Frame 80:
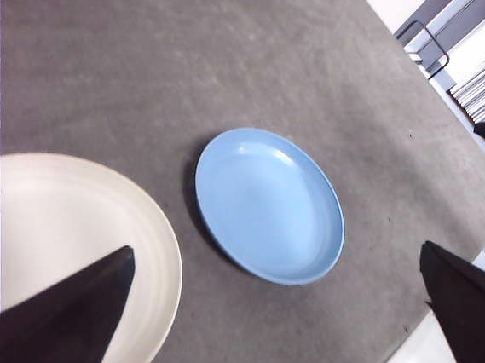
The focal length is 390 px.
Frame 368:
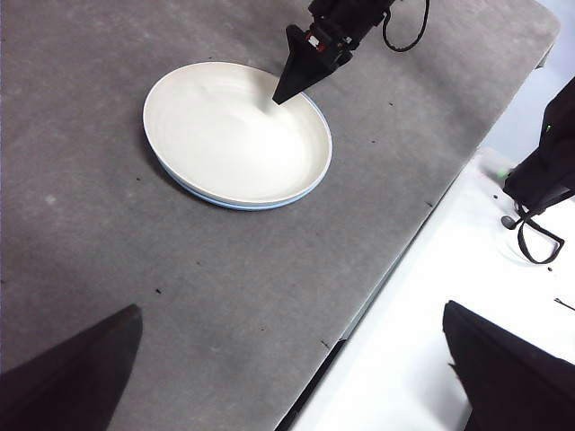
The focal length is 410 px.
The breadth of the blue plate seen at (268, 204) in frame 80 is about 19.6cm.
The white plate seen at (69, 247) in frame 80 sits 32.2cm from the camera.
